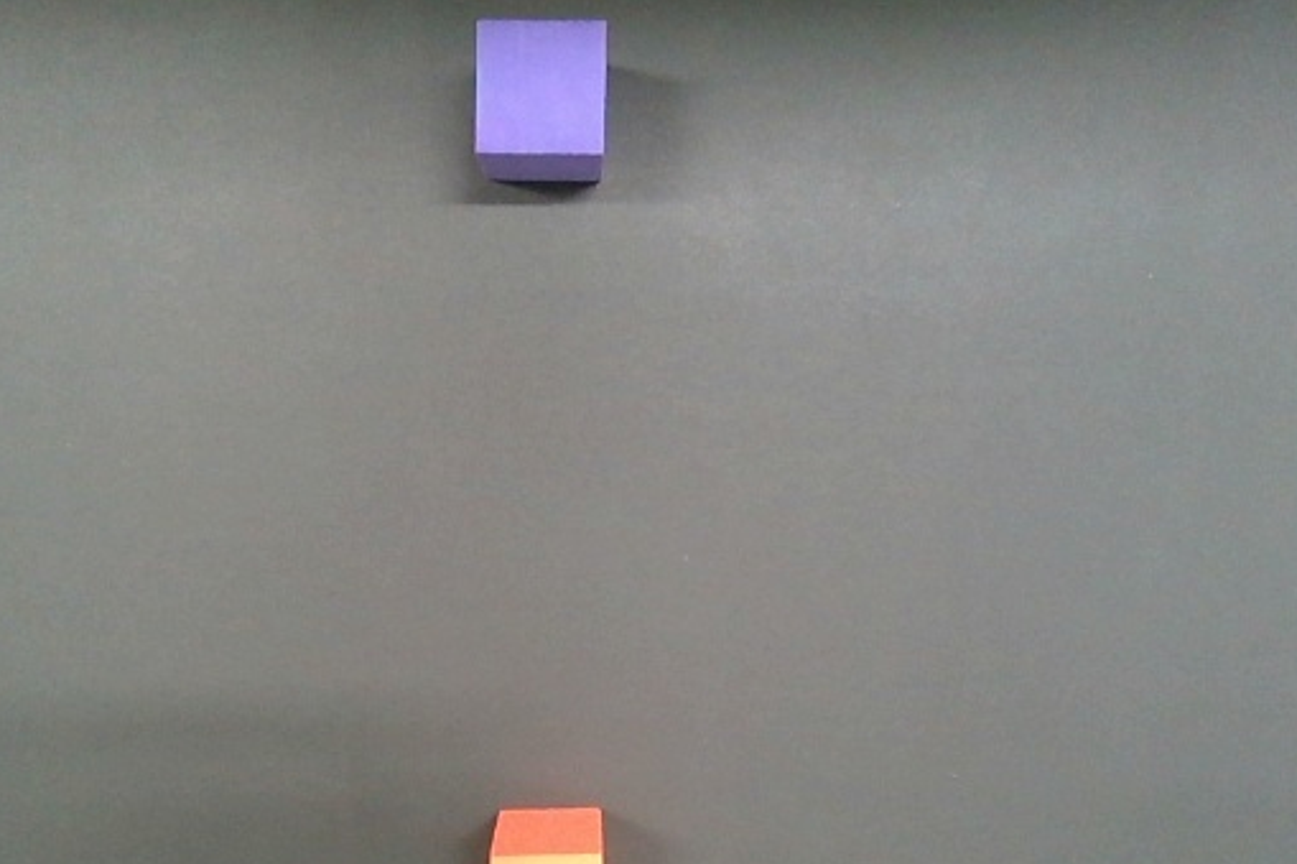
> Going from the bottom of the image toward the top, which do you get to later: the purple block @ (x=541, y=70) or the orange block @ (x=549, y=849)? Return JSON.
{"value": "the purple block"}
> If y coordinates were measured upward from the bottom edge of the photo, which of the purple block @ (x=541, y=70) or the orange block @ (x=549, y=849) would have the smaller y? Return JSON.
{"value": "the orange block"}
